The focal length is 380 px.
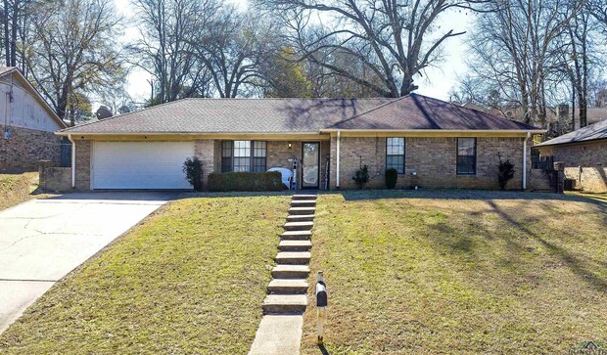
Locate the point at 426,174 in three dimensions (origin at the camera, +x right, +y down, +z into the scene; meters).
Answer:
(4.68, -0.12, 14.56)

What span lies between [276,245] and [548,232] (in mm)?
5501

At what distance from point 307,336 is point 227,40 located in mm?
29907

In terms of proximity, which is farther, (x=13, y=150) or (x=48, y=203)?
(x=13, y=150)

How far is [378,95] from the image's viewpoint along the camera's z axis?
1149 inches

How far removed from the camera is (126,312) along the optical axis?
469cm

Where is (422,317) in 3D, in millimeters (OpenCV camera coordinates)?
(1399, 1647, 4504)

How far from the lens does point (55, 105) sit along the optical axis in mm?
29244

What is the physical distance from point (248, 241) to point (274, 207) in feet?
9.44

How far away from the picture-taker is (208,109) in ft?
58.6

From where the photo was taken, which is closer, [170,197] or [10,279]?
[10,279]

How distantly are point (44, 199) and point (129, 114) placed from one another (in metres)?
5.69

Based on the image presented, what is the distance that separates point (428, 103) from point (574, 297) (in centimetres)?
1302

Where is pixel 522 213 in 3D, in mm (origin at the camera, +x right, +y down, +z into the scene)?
(5226, 863, 9147)

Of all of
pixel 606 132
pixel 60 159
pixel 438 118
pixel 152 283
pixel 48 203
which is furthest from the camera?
pixel 60 159

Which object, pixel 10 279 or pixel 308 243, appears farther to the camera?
pixel 308 243

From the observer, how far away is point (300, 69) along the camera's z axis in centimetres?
3025

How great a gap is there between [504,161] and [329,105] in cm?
816

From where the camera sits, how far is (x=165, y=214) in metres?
9.89

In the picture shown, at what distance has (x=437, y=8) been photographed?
25.2 meters

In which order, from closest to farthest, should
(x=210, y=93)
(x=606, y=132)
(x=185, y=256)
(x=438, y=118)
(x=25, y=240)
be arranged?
1. (x=185, y=256)
2. (x=25, y=240)
3. (x=438, y=118)
4. (x=606, y=132)
5. (x=210, y=93)

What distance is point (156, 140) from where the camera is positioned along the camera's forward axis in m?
15.3

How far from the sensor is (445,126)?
14196 mm
